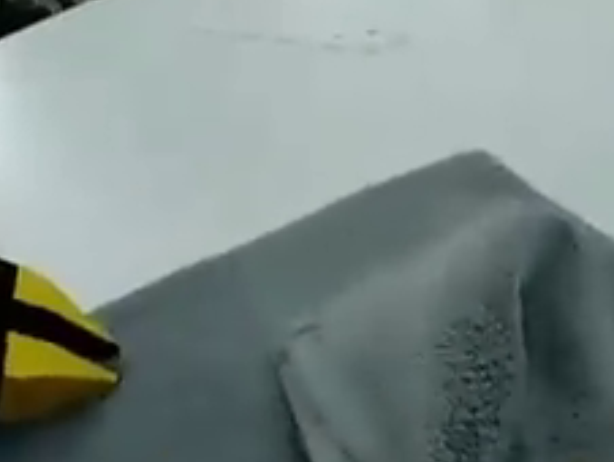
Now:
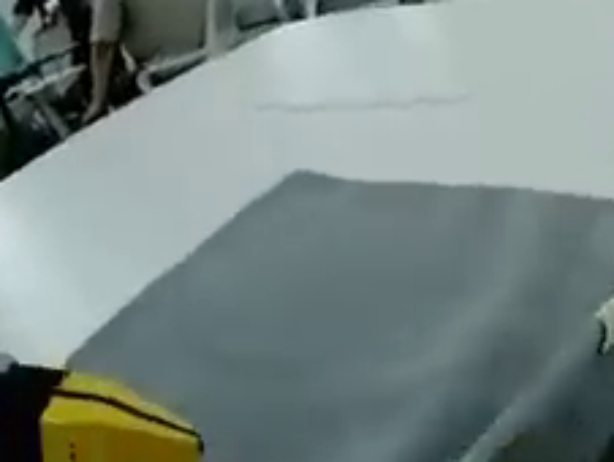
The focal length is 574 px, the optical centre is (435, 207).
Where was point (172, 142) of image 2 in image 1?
[93, 47]
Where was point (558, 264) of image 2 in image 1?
[307, 271]
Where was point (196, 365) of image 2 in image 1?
out of view
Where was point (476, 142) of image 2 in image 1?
[342, 97]
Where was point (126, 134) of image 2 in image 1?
[66, 31]
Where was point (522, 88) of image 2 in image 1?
[439, 44]
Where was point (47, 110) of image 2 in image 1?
out of view
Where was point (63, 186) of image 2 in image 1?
out of view
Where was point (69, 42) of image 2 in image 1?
out of view
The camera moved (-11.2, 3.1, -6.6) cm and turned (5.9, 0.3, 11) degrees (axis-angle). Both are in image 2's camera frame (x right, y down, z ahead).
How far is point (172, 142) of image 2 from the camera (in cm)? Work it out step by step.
Same point in image 1: (93, 47)
Lens distortion: too large to triangulate
Estimated depth ≈ 66.3 cm
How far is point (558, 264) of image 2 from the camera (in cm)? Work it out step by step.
Same point in image 1: (307, 271)
Lens distortion: small
Corrected for the turn = (307, 271) rotated by (-5.9, -0.3, -11) degrees = (322, 356)
Shift in x = 322 - 558 = -236 px
Pixels from centre = 322 - 435 = -113 px
Depth = (focal length × move right - pixels from centre × move ahead) / shift = (574 × (-11.2) - (-113) × (-6.6)) / (-236) = (-6428.8 - 745.8) / (-236) = -7174.6 / (-236) = 30.4 cm
